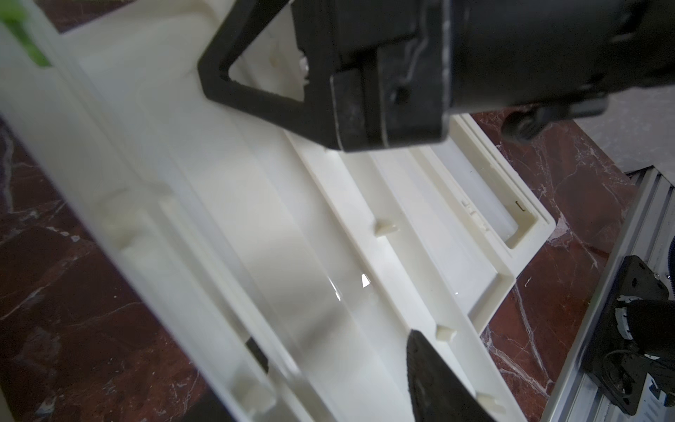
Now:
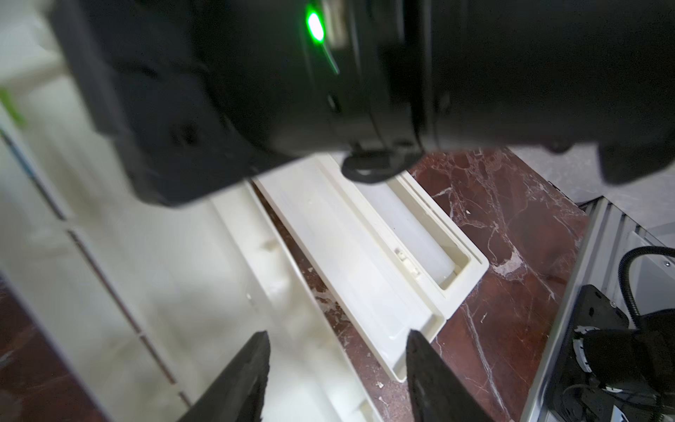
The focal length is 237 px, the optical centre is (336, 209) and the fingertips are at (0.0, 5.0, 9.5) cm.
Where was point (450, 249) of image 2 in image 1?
[512, 208]
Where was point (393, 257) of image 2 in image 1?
[460, 211]
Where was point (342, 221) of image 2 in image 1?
[405, 170]
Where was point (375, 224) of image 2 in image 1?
[442, 174]
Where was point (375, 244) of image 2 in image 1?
[439, 196]
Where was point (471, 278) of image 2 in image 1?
[539, 238]
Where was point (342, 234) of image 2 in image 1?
[406, 184]
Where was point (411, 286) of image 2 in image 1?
[476, 243]
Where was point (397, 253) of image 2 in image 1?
[465, 206]
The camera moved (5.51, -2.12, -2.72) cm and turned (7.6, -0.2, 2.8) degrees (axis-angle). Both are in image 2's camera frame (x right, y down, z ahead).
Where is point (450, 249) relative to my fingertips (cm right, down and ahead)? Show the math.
Match in image 1: (512, 208)
Lens distortion: small
With the camera's turn undone = (512, 208) rotated by (-7.6, 0.2, -2.8) degrees = (515, 231)
Shift in x = 515 - 450 = 65 px
Pixels from centre = 515 - 336 = 179 px
Depth = (focal length * move right - pixels from centre * move ahead) / shift = (237 * 5.51 - 179 * (-2.72)) / 65 = (1305.87 - (-486.88)) / 65 = 1792.75 / 65 = 27.6 cm
Right of the camera ~ 13.4 cm
Down from the camera ~ 4.4 cm
From the fingertips = (right, down, depth) - fingertips = (13.4, 4.4, 27.6) - (0.0, 5.0, 9.5) = (13.4, -0.6, 18.1) cm
Between the fingers? no
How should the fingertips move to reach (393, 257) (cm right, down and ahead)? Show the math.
Match in image 1: (460, 211)
Lens distortion: small
With the camera's turn undone = (460, 211) rotated by (-7.6, 0.2, -2.8) degrees = (463, 236)
Shift in x = 463 - 393 = 70 px
Pixels from centre = 463 - 336 = 127 px
Depth = (focal length * move right - pixels from centre * move ahead) / shift = (237 * 5.51 - 127 * (-2.72)) / 70 = (1305.87 - (-345.44)) / 70 = 1651.31 / 70 = 23.6 cm
Right of the camera ~ 5.8 cm
Down from the camera ~ 4.5 cm
From the fingertips = (right, down, depth) - fingertips = (5.8, 4.5, 23.6) - (0.0, 5.0, 9.5) = (5.8, -0.5, 14.1) cm
Between the fingers? no
